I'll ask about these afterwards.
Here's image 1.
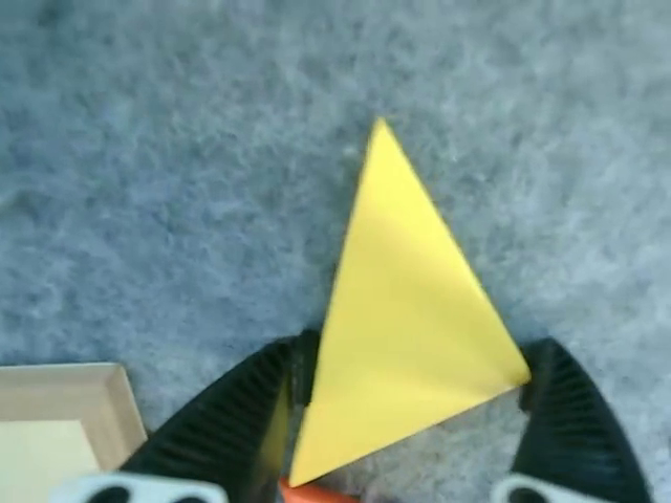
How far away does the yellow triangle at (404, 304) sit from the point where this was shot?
About 4.0 inches.
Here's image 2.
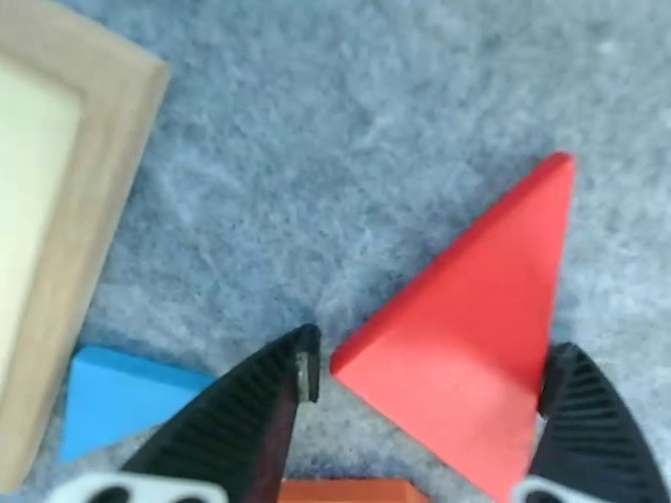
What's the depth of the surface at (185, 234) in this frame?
About 4.1 inches.
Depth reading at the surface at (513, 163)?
About 3.8 inches.
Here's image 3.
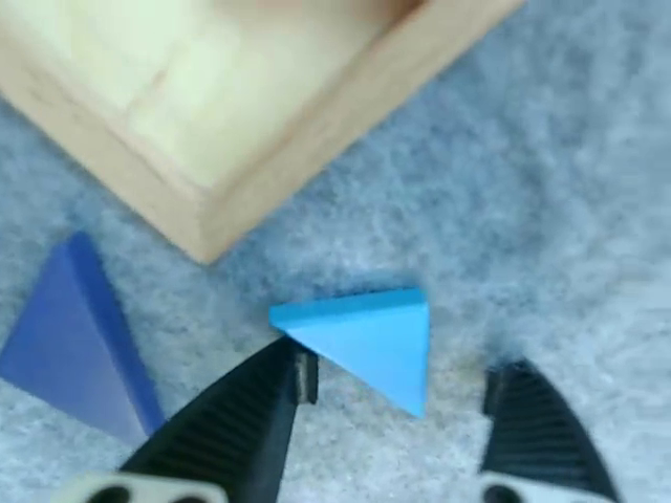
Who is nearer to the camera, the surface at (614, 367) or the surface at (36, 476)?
The surface at (614, 367).
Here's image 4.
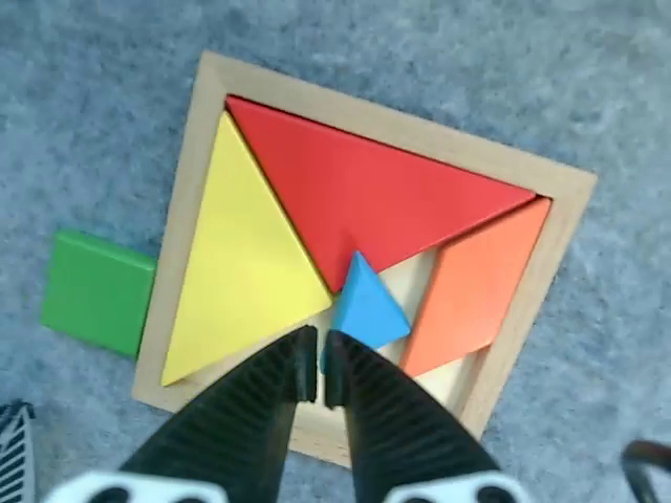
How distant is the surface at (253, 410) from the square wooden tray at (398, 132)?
About 3.4 inches.
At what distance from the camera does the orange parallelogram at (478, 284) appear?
About 5.7 inches.
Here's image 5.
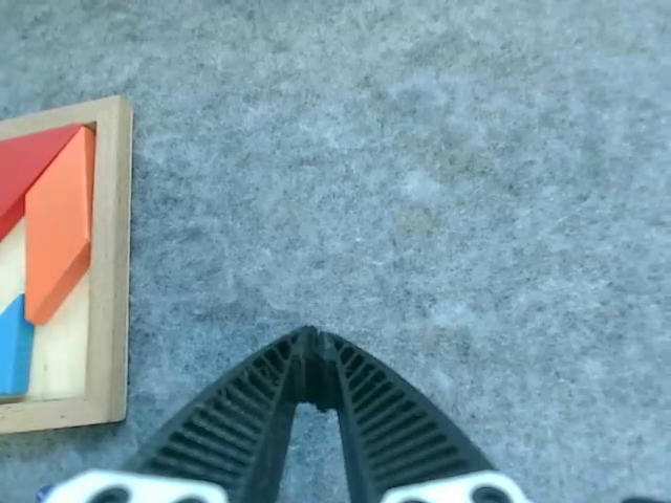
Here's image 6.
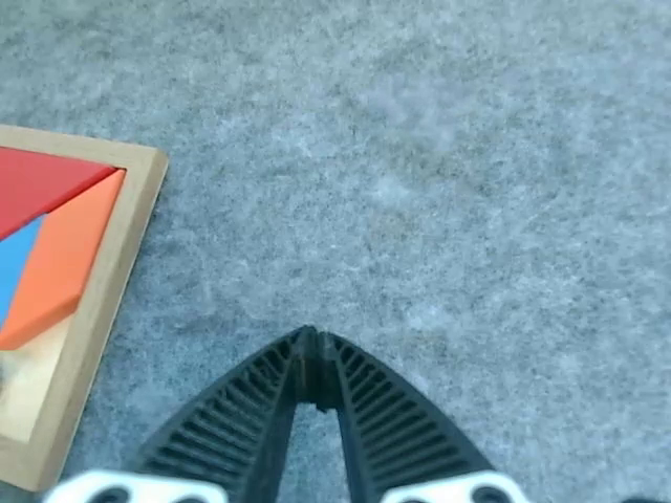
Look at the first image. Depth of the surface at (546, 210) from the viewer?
About 3.8 inches.
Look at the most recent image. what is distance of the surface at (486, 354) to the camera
About 5.5 inches.
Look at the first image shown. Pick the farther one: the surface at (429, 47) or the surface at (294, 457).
The surface at (294, 457).
